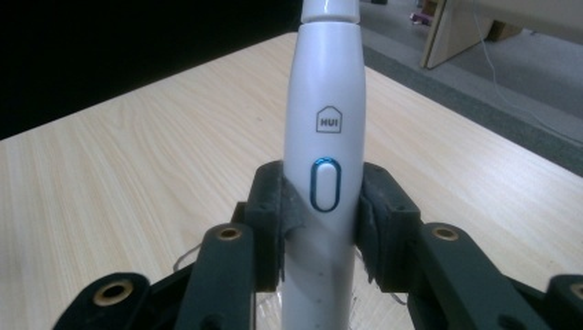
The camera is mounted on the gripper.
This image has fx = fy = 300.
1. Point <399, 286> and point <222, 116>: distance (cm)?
~36.4 centimetres
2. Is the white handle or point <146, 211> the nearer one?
The white handle
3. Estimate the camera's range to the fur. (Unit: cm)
No fur in view, so I can't say.
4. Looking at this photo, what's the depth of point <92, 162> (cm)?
~35.7 centimetres
